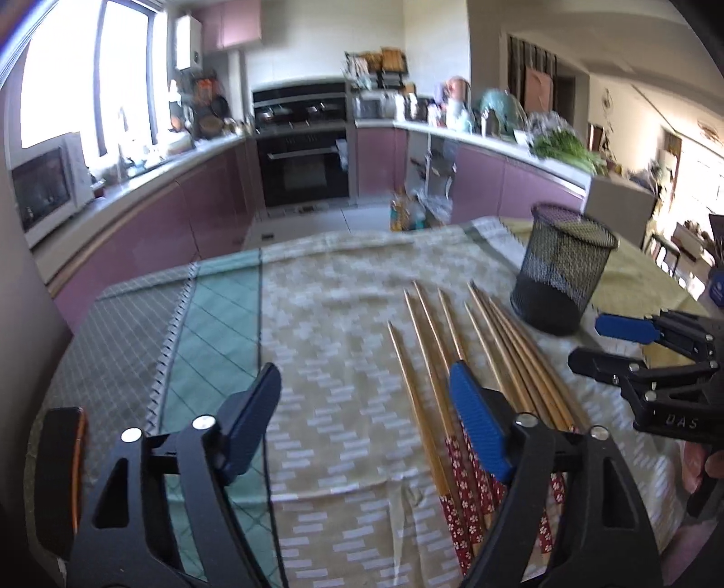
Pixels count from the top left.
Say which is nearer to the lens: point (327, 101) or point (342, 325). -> Point (342, 325) is the nearer one.
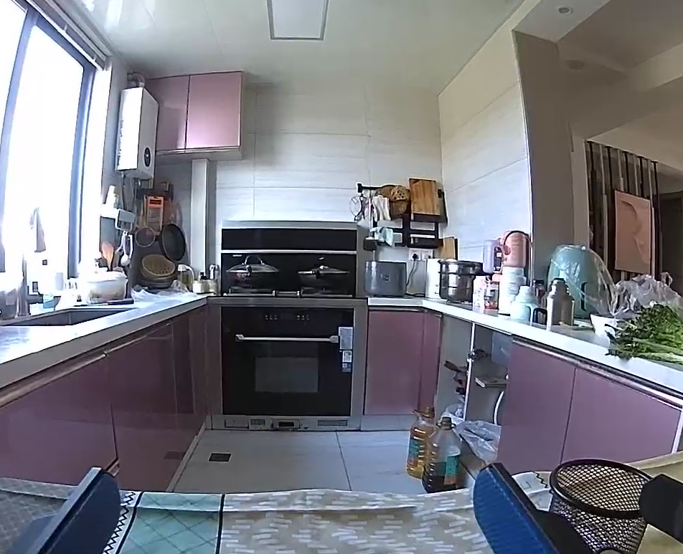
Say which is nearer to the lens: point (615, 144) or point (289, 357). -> Point (289, 357) is the nearer one.
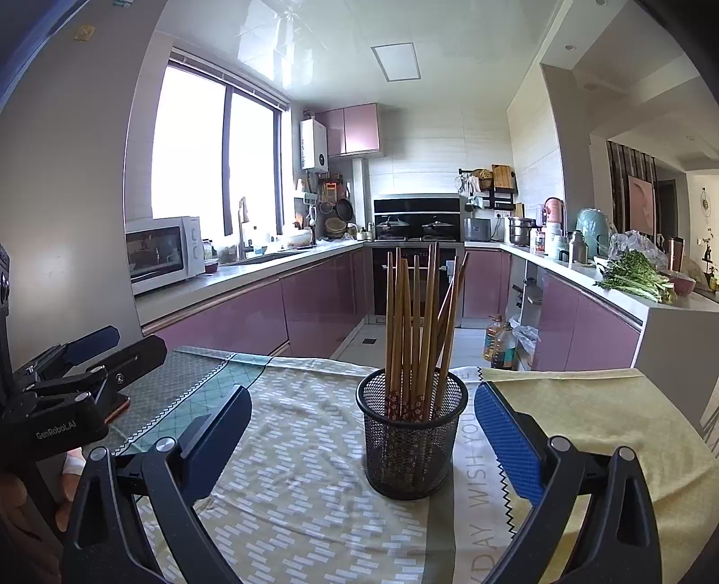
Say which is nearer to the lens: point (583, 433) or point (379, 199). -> Point (583, 433) is the nearer one.
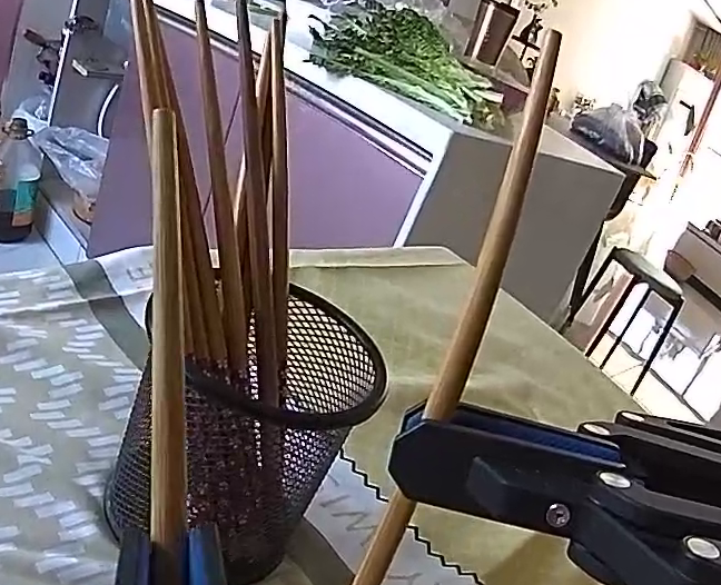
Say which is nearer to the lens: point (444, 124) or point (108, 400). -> Point (108, 400) is the nearer one.
